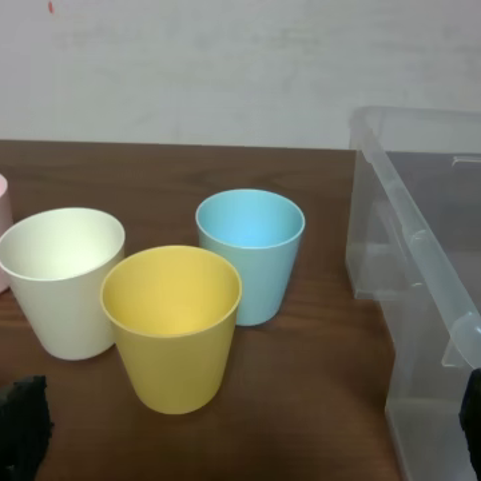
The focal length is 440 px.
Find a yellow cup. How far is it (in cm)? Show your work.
Position in the image: (171, 289)
Opposite edges: (155, 249), (209, 400)
Apparent size = sqrt((209 - 155)^2 + (400 - 249)^2) = 160 px
Physical size: about 9.9 cm
Distance from the camera = focal length * physical size / apparent size = 440 * 9.9 / 160 = 27.2 cm
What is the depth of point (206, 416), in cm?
27.0
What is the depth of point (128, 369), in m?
0.248
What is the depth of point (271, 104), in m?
0.573
